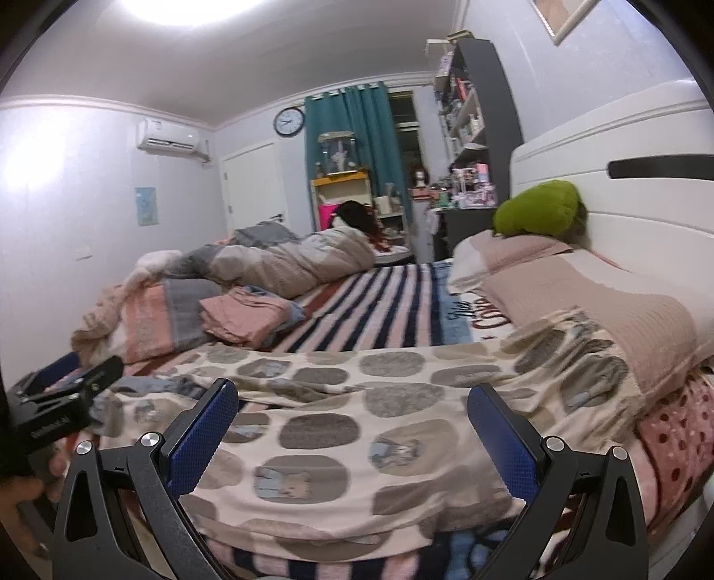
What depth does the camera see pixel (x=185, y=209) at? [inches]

The depth is 106.2 inches.

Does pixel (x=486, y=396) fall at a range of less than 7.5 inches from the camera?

Yes

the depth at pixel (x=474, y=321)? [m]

Close to 0.649 meters.

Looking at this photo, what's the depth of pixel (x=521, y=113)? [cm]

Depth: 111.4 centimeters.

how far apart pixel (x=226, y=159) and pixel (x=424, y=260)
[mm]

Looks like 3021 millimeters.

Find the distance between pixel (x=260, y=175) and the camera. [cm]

Approximately 320.6 centimeters.

